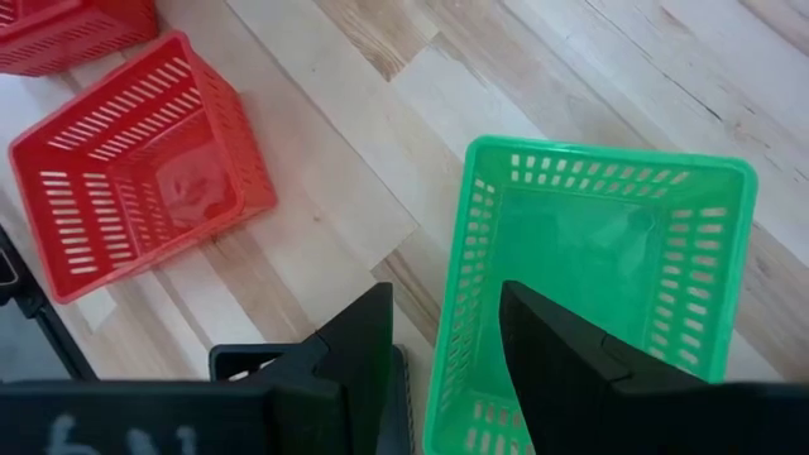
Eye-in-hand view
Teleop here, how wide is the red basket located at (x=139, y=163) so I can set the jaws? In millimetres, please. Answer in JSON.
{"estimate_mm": 151}
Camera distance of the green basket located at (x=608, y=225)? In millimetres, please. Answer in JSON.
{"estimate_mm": 220}
